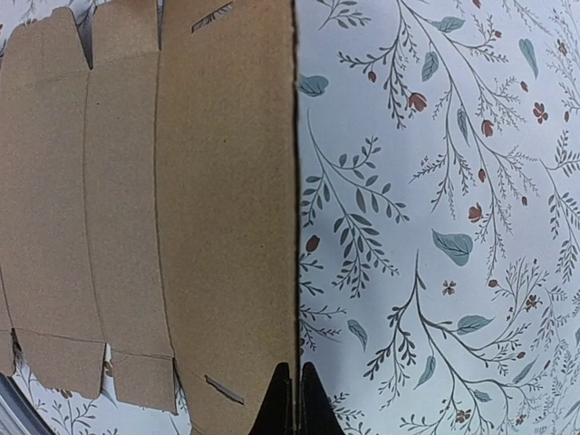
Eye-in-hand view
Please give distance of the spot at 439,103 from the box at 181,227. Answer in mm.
159
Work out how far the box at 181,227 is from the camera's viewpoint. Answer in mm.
138
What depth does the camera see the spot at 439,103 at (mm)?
163
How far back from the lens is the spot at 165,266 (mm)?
151
